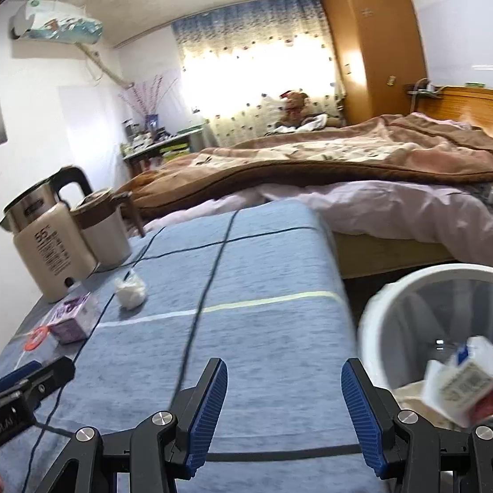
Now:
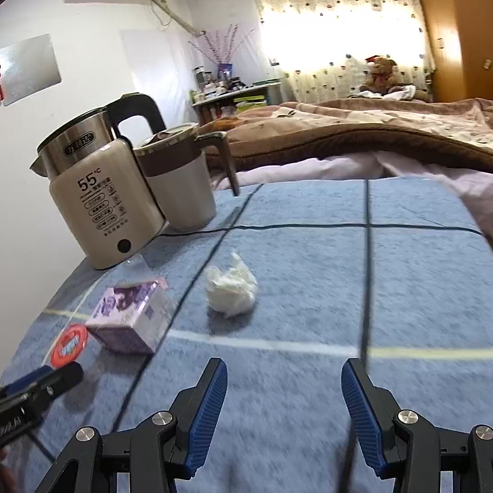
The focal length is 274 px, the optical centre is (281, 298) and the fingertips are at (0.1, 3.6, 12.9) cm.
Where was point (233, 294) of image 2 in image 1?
[129, 292]
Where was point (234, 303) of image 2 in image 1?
[130, 298]
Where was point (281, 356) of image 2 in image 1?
[155, 322]
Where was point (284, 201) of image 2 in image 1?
[175, 236]
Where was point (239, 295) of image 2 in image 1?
[132, 293]
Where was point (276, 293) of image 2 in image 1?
[159, 292]
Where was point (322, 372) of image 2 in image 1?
[175, 325]
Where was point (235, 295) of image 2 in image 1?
[130, 293]
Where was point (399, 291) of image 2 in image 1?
[230, 275]
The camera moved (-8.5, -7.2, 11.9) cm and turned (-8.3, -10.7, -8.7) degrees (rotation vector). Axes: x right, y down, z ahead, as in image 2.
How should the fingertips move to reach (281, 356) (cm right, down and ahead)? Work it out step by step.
Match in image 1: (155, 322)
Lens distortion: large, but it mostly cancels out here
Without the rotation = (155, 322) rotated by (8.3, 10.7, 8.7) degrees = (213, 268)
Disparity in y = 268 − 356 = -88 px
Pixels from centre = 268 − 298 = -30 px
Depth = (focal length × move down − pixels from centre × move ahead) / disparity = (274 × (-7.2) − (-30) × 11.9) / (-88) = (-1972.8 − (-357)) / (-88) = -1615.8 / (-88) = 18.4 cm
Right of the camera = (x − centre x) × depth / focal length = (281 − 281) × 18.4 / 274 = 0.0 cm
Down from the camera = (y − centre y) × depth / focal length = (356 − 298) × 18.4 / 274 = 3.9 cm
From the fingertips = (right, down, depth) − fingertips = (0.0, 3.9, 18.4) − (0.1, 3.6, 12.9) = (-0.1, 0.3, 5.5) cm
Would closing now pinch that exact spot? no
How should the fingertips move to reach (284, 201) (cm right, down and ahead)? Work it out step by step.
Match in image 1: (175, 236)
Lens distortion: too large to triangulate
Depth ≈ 33.7 cm
Right of the camera ≈ 0.4 cm
Down from the camera ≈ -12.5 cm
From the fingertips = (right, down, depth) − fingertips = (0.4, -12.5, 33.7) − (0.1, 3.6, 12.9) = (0.3, -16.1, 20.8) cm
Would closing now pinch that exact spot? no
